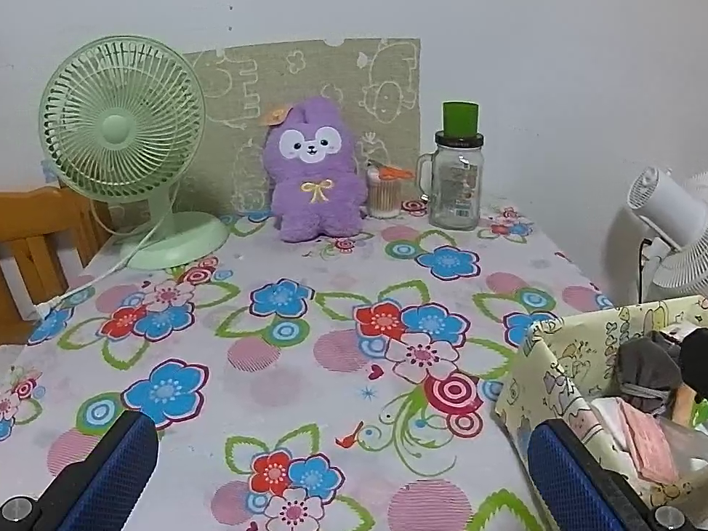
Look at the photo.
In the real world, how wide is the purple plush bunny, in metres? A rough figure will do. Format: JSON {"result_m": 0.13}
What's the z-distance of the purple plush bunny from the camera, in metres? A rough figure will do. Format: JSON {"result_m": 0.62}
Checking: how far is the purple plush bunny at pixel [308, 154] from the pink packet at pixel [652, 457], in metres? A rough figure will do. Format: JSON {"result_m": 0.55}
